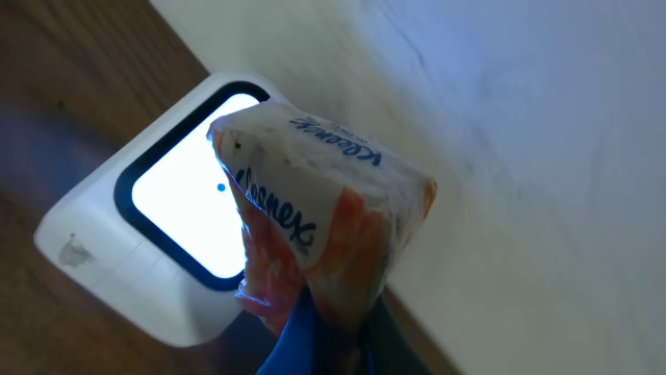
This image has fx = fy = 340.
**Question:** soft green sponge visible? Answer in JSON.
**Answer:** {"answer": false}

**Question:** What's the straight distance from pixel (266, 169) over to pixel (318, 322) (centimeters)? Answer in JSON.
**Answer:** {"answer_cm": 3.6}

